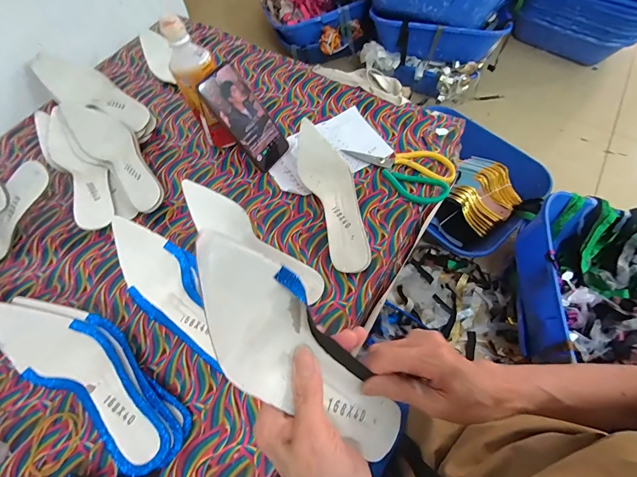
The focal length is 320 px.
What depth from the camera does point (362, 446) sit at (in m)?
0.27

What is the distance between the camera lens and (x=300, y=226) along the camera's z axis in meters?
0.50

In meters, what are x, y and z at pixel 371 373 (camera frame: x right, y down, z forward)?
(0.043, 0.111, 0.265)

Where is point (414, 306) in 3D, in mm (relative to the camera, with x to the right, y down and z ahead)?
(328, 234, 1103)

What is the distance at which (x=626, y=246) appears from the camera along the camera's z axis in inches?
40.99

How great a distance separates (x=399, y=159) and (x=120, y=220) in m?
0.43

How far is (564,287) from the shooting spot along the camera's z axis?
2.949 ft

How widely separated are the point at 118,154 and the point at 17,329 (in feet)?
1.00

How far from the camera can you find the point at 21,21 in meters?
0.62

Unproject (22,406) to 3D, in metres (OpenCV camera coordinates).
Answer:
(-0.370, 0.211, 0.402)

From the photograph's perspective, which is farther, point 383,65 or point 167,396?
point 383,65

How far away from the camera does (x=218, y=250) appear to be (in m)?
0.18

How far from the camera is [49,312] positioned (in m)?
0.39

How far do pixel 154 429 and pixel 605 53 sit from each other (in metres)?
2.54

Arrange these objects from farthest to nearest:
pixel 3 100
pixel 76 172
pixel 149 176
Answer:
pixel 3 100 → pixel 76 172 → pixel 149 176

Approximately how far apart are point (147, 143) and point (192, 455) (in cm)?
52.4

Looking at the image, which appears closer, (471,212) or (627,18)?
(471,212)

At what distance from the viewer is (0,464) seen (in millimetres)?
370

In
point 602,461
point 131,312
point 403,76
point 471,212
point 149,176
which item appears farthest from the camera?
point 403,76

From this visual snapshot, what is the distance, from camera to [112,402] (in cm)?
36.5

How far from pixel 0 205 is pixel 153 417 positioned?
40.1 cm

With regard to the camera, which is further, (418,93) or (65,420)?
(418,93)

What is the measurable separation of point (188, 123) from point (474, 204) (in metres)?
0.99
